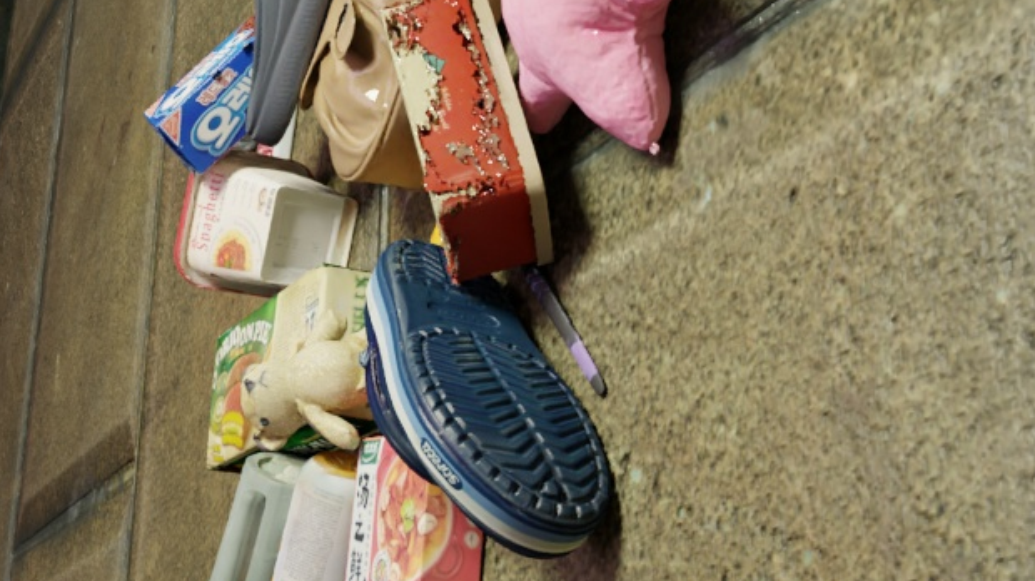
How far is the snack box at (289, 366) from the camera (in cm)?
116.5
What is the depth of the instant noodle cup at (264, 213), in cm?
121.7
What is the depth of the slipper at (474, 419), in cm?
85.9
